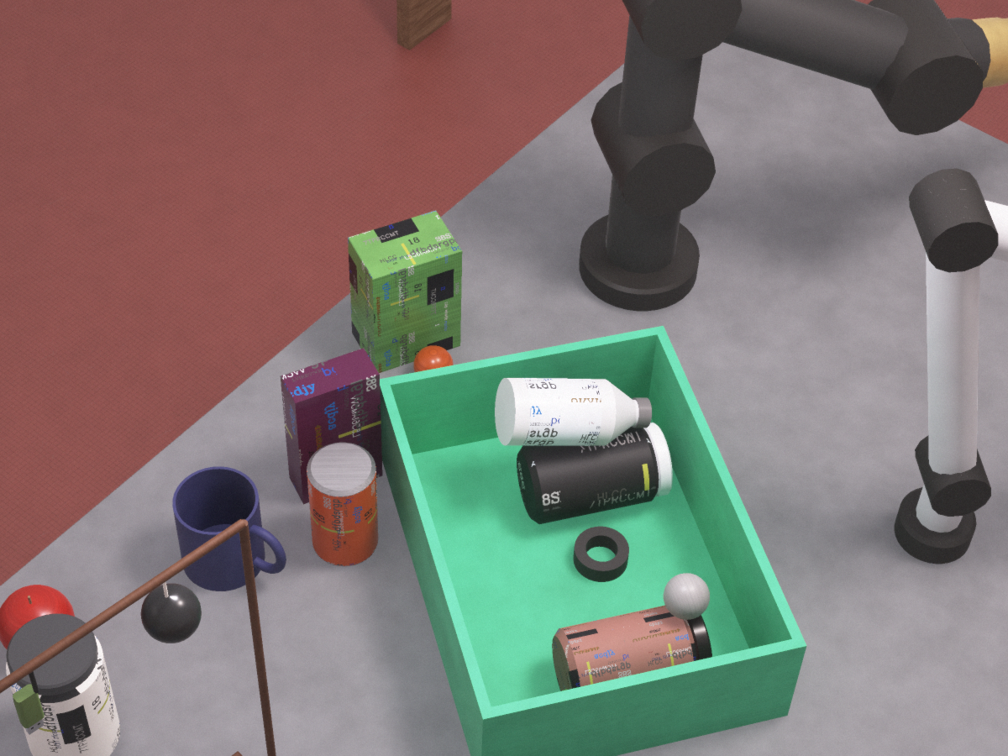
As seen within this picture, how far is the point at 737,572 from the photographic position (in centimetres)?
181.9

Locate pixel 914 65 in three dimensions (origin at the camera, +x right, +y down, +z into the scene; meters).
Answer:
(0.406, -0.309, 1.873)

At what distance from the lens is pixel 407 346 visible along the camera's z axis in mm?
2035

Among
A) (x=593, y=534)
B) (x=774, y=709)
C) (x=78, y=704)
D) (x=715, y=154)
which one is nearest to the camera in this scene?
(x=78, y=704)

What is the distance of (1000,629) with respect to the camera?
6.080 feet

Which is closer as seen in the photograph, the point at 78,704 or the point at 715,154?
the point at 78,704

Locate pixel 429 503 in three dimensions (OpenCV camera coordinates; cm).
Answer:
(-7.6, 12.8, 193.0)

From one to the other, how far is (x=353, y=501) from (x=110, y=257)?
4.958 feet

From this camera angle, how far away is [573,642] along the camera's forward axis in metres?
1.732

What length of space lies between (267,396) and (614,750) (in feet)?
1.823

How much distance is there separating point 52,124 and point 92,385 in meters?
0.632

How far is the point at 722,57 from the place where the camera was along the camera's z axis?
2.413m

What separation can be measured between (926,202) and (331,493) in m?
0.614

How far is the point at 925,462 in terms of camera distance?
72.58 inches

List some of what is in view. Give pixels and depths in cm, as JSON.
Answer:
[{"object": "bottle", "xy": [565, 412], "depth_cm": 182.4}, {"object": "ball", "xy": [170, 613], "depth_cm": 133.1}]

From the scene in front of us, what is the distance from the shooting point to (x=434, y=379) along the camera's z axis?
1.890 meters

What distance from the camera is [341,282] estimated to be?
10.363 feet

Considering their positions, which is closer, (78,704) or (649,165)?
(78,704)
